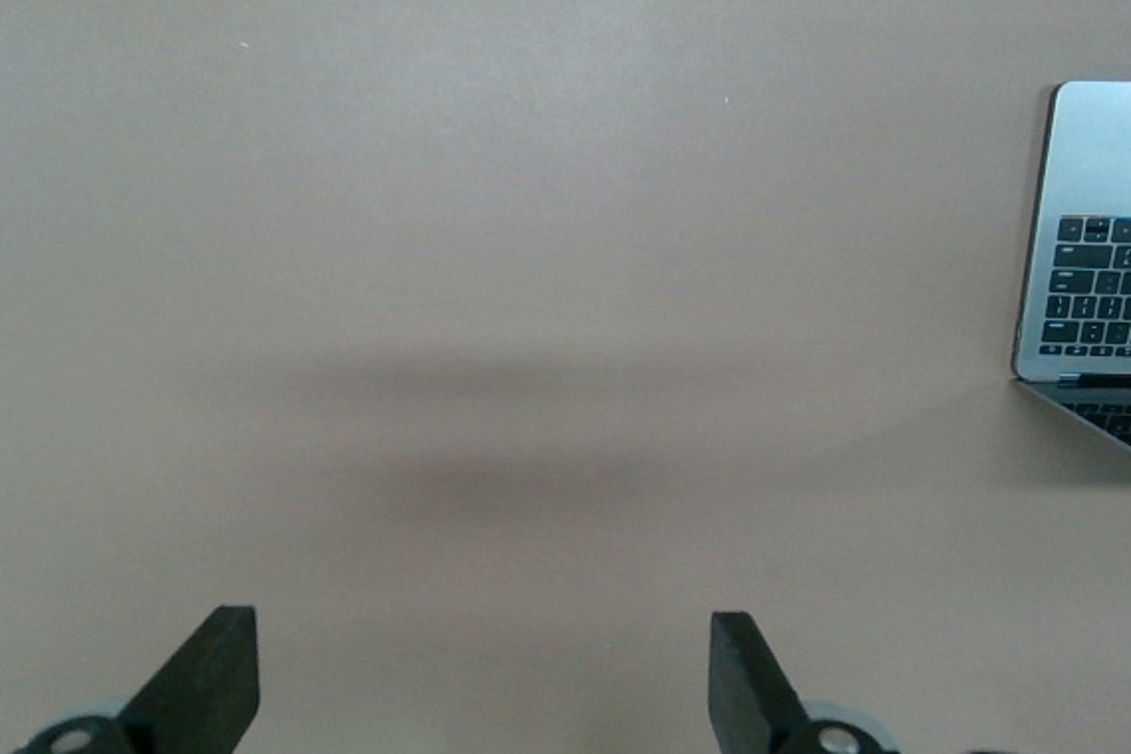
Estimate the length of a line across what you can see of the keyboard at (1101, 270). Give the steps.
Physical size ≈ 10.1 cm
Edges: (1101, 217), (1101, 357)
Size in the image = 357 - 217 = 140 px
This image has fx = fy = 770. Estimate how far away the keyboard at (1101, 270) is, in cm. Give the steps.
Distance = focal length · physical size / size in the image = 770 · 10.1 / 140 = 55.5 cm
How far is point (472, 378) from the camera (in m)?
0.560
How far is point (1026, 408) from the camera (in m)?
0.570
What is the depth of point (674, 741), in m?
0.621
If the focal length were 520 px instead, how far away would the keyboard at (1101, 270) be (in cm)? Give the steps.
Distance = focal length · physical size / size in the image = 520 · 10.1 / 140 = 37.5 cm
